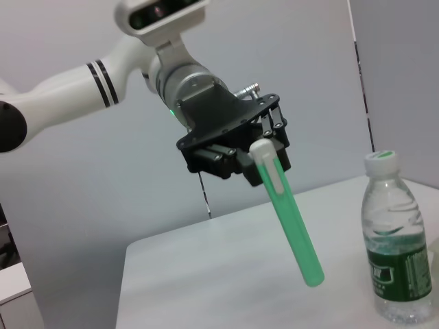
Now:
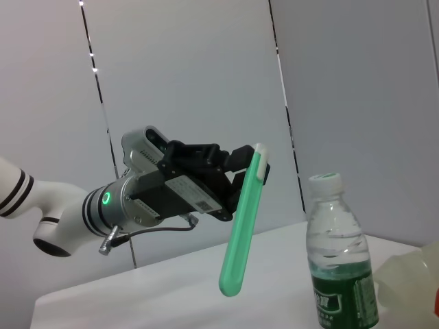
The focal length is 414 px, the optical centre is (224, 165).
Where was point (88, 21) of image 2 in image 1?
out of view
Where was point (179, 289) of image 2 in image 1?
[248, 243]
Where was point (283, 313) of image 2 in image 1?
[343, 273]
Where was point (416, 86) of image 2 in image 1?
out of view
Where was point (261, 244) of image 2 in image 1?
[329, 199]
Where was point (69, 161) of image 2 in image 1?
[147, 123]
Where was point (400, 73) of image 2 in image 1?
out of view
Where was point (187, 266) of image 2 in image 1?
[256, 219]
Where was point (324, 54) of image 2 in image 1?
out of view
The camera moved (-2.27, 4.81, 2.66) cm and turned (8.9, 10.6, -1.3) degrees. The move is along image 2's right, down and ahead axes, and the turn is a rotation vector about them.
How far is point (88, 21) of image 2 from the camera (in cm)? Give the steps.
Match in image 1: out of view, so can't triangulate
Depth: about 82.9 cm
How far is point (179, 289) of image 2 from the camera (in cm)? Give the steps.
Match in image 1: (248, 243)
Lens distortion: small
Corrected for the turn = (248, 243) rotated by (-8.9, -10.6, 1.3) degrees = (168, 313)
Disparity in y = 313 - 289 = 24 px
Pixels from centre = 313 - 165 = 148 px
Depth = (focal length * move down - pixels from centre * move ahead) / disparity = (414 * 4.81 - 148 * 2.66) / 24 = (1991.34 - 393.68) / 24 = 1597.66 / 24 = 66.6 cm
